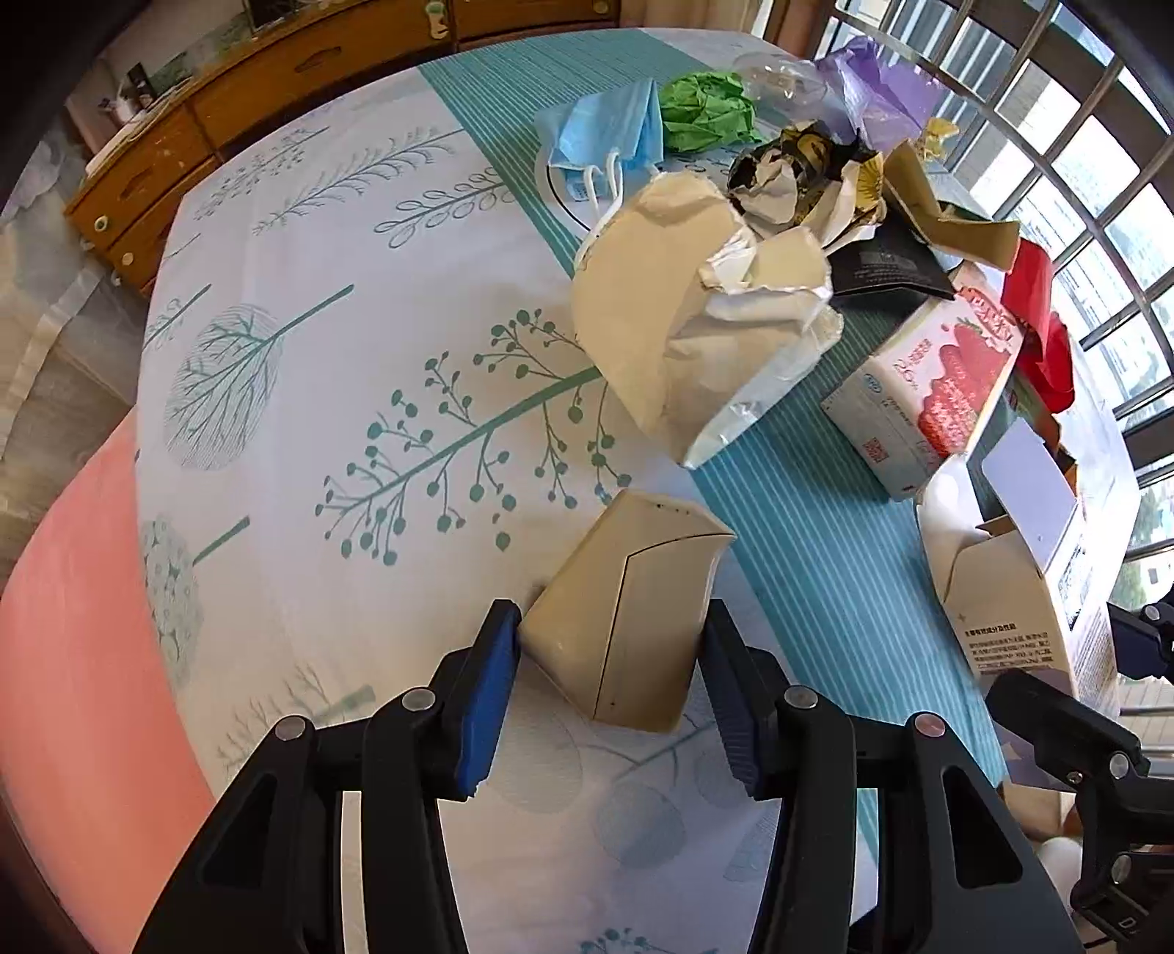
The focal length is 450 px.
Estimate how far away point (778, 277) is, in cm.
8.9
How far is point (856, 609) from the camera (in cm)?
13.9
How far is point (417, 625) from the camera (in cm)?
13.4
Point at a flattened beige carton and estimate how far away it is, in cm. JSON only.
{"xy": [623, 607], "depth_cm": 10.1}
